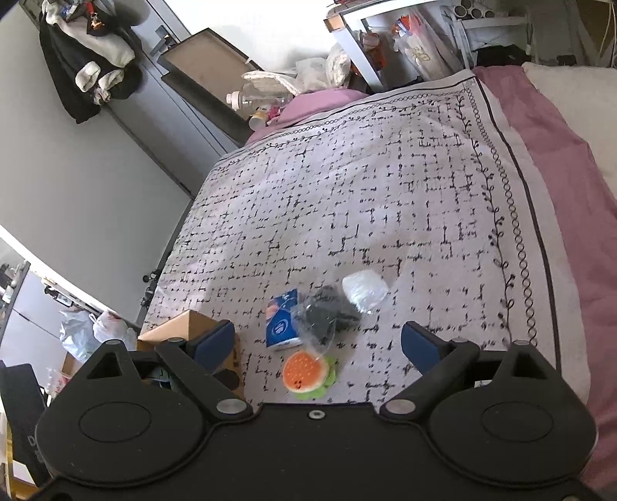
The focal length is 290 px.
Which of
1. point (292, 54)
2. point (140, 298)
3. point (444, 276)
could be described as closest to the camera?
point (444, 276)

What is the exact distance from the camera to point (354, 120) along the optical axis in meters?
0.549

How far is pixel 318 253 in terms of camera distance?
15.66 inches

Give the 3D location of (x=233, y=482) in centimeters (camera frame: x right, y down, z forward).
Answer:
(-1.4, 3.8, 3.5)

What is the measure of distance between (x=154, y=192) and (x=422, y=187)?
1.618 meters

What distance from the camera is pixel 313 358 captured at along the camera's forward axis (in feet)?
0.911

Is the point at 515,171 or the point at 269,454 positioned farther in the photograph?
the point at 515,171

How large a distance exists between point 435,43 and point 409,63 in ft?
0.492

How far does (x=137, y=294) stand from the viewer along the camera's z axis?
4.404 feet

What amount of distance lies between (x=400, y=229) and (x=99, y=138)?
164.6cm

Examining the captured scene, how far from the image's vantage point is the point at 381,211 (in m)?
0.380

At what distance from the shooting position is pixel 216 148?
4.600ft

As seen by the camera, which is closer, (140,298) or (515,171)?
(515,171)

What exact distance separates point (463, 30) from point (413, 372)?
3.003ft

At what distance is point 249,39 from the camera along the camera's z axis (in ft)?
2.897

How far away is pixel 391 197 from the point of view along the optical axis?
386mm

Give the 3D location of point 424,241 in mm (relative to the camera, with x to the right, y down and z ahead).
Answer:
(129, -15, 329)

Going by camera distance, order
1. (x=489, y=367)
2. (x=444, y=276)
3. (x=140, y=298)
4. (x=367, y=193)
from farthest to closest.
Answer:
(x=140, y=298) → (x=367, y=193) → (x=444, y=276) → (x=489, y=367)

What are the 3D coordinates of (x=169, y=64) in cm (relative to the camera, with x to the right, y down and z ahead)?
(-47.6, -61.0, 68.6)

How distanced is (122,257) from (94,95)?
0.871 m

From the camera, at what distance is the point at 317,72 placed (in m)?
0.759

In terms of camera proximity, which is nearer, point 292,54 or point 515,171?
point 515,171

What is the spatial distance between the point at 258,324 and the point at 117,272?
1298mm
